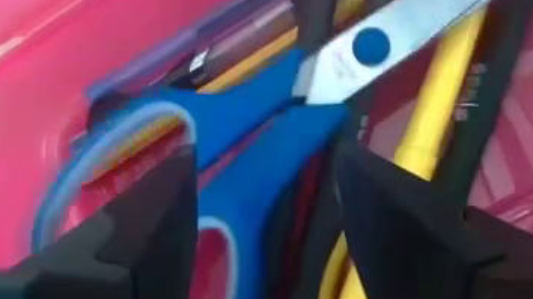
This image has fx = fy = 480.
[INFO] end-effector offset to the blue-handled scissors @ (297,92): right: 0.3 in, up: 0.4 in, forward: 0.9 in
